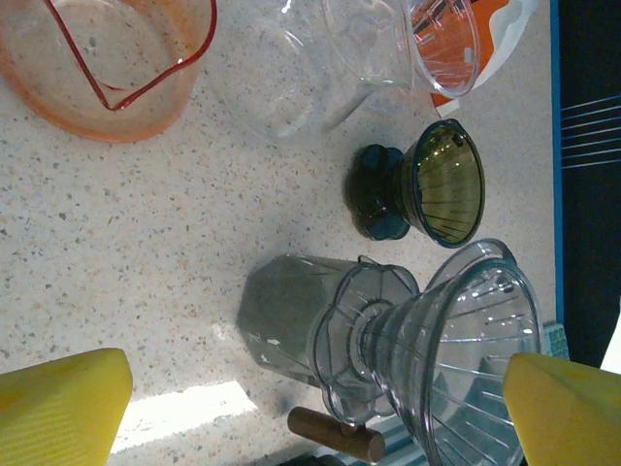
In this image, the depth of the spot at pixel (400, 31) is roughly 12 in.
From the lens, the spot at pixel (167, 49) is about 10 in away.
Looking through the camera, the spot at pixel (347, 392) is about 8 in away.
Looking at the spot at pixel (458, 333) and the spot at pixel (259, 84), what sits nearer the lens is the spot at pixel (458, 333).
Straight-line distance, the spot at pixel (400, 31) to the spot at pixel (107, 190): 10 in.
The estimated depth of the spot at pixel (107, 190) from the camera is 9 in.
